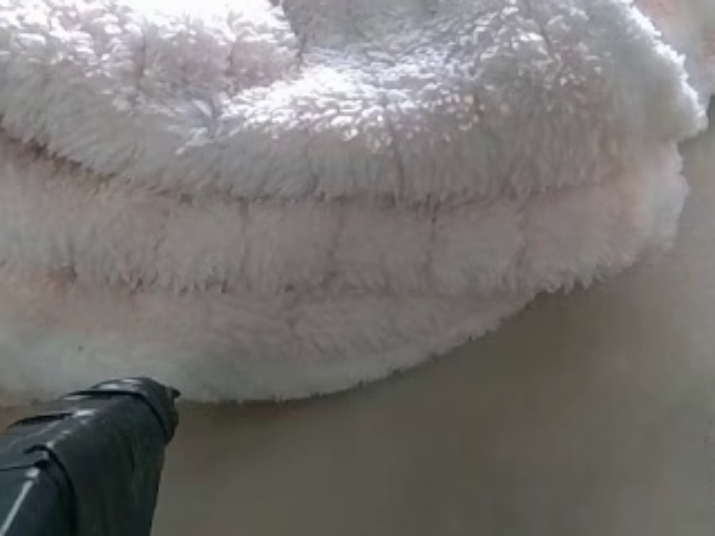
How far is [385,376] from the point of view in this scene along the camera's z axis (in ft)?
0.40

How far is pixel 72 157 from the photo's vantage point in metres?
0.11

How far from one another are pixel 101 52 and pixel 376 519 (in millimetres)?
68

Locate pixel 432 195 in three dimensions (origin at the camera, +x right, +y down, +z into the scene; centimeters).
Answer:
(1.0, -1.0, 11.9)

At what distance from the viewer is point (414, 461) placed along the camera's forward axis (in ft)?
0.38

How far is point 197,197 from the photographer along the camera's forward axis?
0.384ft

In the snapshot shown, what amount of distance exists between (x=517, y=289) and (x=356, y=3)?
44mm

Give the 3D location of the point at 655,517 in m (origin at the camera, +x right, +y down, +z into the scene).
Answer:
(0.038, 0.032, 0.110)

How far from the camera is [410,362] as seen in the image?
0.402 ft

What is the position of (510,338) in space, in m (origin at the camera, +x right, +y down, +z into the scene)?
(0.022, 0.010, 0.127)

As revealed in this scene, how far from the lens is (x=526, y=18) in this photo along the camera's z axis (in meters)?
0.12

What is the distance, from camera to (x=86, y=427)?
0.08 meters

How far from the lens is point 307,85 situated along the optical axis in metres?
0.12

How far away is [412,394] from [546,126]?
40 millimetres

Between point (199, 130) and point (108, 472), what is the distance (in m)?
0.05

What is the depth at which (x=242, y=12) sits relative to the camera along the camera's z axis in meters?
0.12

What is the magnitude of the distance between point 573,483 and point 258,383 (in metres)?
0.04
